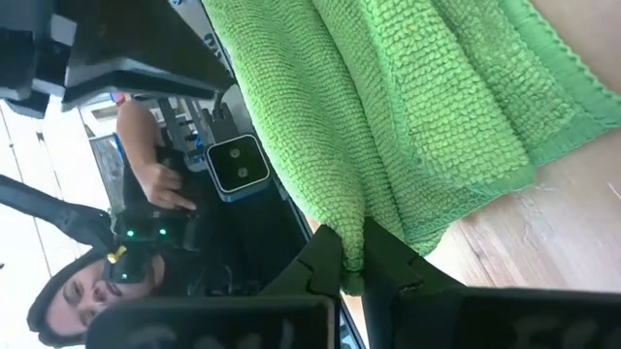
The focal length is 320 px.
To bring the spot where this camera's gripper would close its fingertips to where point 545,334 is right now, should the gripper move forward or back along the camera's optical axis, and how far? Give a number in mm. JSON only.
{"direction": "back", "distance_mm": 73}

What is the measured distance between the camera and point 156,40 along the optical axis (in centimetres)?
15.8

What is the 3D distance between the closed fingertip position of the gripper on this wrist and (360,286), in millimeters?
23

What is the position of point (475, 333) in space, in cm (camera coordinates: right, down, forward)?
(2.1, 2.0, 4.1)

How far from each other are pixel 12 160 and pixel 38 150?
0.153m

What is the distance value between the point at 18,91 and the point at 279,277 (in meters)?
0.182

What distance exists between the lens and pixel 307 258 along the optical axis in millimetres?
74

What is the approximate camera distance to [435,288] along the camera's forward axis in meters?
0.061

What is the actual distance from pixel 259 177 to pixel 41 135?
2348 millimetres

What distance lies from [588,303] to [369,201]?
0.076 metres

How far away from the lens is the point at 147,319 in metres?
0.035

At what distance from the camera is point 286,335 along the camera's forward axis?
0.036 meters

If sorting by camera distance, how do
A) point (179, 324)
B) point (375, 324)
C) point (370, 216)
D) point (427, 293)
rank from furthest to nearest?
point (370, 216), point (375, 324), point (427, 293), point (179, 324)

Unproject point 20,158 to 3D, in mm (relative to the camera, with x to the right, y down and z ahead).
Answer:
(-1804, -109, 1933)

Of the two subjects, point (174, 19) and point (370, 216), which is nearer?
point (370, 216)

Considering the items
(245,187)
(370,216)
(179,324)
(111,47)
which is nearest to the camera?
(179,324)

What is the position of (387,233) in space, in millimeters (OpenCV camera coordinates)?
(22, 16, 91)

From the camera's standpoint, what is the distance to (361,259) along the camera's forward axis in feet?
0.301

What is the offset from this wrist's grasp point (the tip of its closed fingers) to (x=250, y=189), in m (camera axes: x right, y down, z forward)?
(-0.062, -0.007, 0.157)

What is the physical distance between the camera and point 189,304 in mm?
35

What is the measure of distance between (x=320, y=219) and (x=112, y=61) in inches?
5.02

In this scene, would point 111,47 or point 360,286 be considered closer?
point 360,286

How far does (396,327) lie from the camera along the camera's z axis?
0.067 metres

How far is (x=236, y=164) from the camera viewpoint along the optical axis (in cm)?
26.5

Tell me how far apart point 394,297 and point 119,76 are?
0.178m
